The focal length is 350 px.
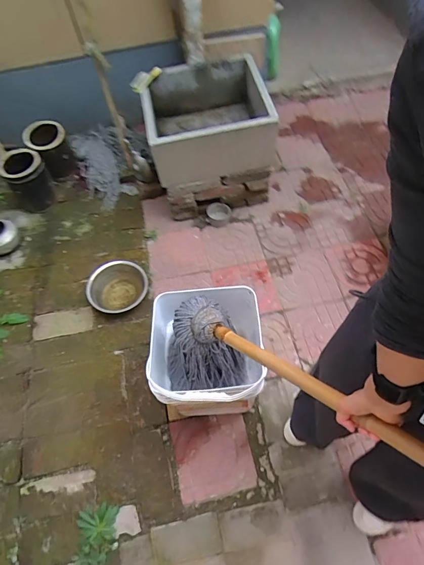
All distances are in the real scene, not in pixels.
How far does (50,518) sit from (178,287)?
0.892 metres

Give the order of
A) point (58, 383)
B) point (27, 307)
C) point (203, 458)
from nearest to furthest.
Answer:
point (203, 458) → point (58, 383) → point (27, 307)

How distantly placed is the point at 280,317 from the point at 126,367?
24.20 inches

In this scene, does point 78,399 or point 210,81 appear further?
point 210,81

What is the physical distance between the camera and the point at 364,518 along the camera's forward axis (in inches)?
39.11

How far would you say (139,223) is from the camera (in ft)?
5.547

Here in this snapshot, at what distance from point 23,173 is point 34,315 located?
0.616 m

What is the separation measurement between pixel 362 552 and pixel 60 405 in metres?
1.032

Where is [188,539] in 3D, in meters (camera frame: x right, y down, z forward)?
(-0.067, 0.752, 1.023)

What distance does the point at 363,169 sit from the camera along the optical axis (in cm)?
171.8

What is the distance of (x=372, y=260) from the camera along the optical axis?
4.682 feet

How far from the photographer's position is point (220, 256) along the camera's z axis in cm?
156.1

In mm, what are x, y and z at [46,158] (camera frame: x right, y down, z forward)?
(-769, -576, 1633)

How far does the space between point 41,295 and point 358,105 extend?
195.8 centimetres

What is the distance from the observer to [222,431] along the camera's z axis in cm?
116.9

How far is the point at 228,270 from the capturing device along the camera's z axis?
150.9cm

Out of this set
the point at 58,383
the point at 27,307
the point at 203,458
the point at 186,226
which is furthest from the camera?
the point at 186,226

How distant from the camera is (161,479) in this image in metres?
1.104

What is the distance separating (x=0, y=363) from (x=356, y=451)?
4.219 feet

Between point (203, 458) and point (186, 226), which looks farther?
point (186, 226)

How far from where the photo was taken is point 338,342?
2.178ft

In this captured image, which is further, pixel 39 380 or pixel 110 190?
pixel 110 190

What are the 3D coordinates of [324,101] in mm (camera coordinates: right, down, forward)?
(642, -1040, 2010)
